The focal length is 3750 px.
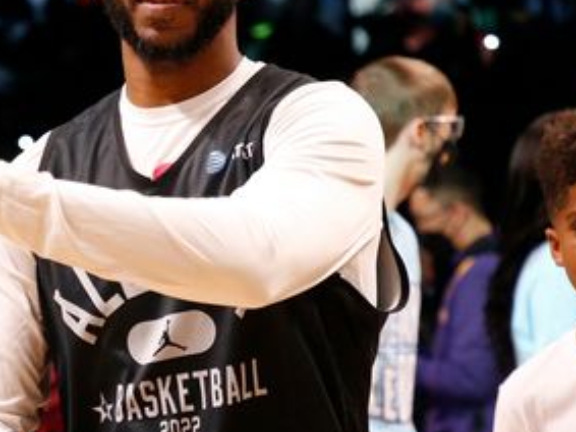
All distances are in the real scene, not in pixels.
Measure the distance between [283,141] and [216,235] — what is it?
586 mm

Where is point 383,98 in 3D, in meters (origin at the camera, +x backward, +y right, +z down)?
(-9.83, 0.25, -0.31)

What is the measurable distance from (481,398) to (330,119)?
6439 millimetres

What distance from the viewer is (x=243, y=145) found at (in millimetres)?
5543

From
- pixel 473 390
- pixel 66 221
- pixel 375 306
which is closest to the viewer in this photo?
pixel 66 221

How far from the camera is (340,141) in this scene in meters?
5.33

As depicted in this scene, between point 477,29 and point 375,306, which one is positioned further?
point 477,29

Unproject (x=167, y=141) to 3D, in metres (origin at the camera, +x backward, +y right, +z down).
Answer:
(-5.72, -0.18, -0.11)

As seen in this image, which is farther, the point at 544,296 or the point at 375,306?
the point at 544,296

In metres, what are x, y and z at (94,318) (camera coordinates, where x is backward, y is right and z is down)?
(-5.57, -0.29, 0.15)

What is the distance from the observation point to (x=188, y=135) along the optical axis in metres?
5.71

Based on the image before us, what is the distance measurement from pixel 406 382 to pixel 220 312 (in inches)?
151

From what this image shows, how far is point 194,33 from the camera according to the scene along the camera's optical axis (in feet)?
18.8

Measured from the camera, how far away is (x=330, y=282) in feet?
17.9

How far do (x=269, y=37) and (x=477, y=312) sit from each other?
842 centimetres

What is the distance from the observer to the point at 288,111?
551cm

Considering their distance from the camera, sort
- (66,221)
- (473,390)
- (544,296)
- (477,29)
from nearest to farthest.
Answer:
(66,221) < (544,296) < (473,390) < (477,29)

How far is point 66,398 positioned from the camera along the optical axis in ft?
18.7

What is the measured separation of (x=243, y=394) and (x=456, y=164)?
6305 mm

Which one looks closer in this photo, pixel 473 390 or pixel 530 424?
pixel 530 424

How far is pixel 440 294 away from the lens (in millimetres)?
15621

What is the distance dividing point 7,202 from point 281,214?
0.42m

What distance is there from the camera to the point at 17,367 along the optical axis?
5.79 metres
